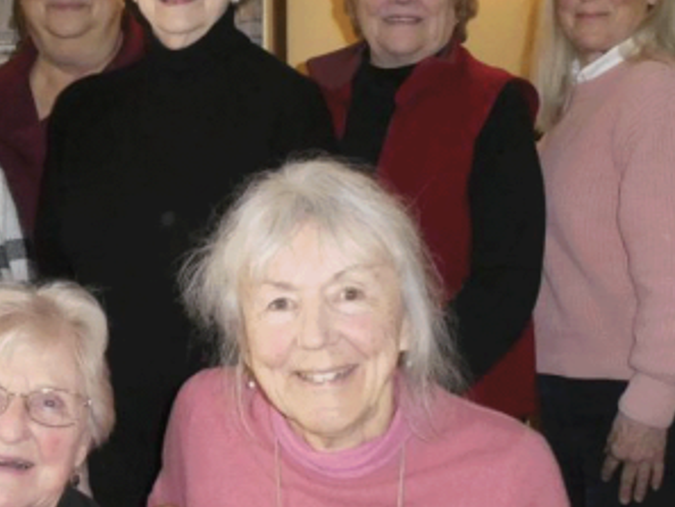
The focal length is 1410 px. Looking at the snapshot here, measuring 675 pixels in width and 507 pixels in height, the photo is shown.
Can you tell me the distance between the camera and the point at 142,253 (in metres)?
2.17

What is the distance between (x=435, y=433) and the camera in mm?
1810

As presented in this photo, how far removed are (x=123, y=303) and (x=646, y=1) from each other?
120 cm

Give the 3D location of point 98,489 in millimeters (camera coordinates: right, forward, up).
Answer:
(-374, 2202, -373)

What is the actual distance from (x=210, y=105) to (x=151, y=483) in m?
0.59

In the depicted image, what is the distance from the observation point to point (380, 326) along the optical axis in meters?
1.78

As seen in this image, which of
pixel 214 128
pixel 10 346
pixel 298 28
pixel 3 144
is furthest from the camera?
pixel 298 28

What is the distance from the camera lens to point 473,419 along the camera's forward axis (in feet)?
5.98

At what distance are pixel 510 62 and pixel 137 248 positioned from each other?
96.4 inches

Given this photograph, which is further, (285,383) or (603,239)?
(603,239)

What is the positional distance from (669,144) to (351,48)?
0.60 m

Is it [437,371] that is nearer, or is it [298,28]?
[437,371]

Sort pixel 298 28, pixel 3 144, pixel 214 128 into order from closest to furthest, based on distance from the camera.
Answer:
pixel 214 128
pixel 3 144
pixel 298 28

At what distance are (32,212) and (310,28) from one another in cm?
185

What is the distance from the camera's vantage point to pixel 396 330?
1.81m

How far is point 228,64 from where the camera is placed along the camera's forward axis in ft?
7.28

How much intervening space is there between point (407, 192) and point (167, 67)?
51 cm

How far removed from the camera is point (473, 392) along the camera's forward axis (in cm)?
252

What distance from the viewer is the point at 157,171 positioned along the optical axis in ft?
7.16

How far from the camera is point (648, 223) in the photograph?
257cm

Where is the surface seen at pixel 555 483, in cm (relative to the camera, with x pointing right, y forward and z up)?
(26, 180, -28)

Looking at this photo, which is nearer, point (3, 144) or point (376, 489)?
point (376, 489)

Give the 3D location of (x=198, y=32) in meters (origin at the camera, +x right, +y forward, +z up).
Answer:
(-0.22, 2.22, 0.35)
